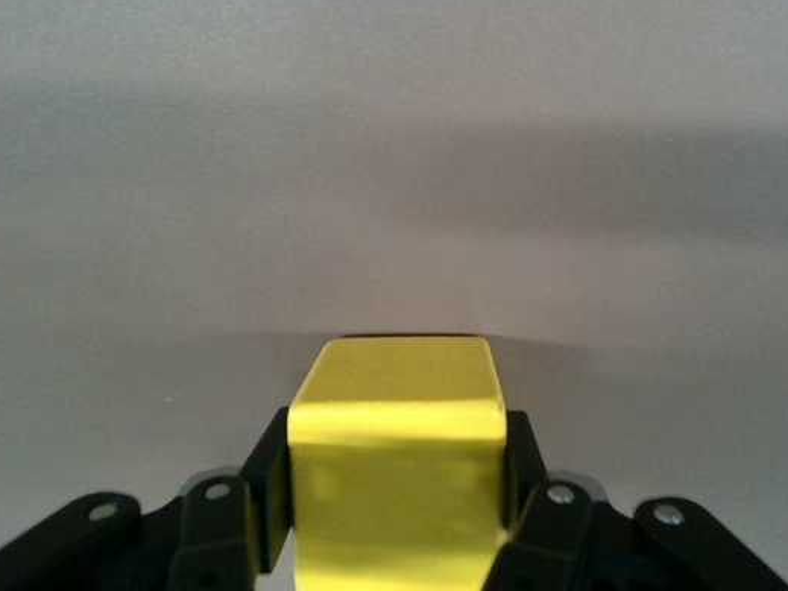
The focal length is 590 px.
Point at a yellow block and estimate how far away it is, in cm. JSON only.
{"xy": [397, 423], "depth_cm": 13.5}
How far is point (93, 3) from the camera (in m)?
0.159
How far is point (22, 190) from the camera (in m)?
0.175
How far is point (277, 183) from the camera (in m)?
0.170
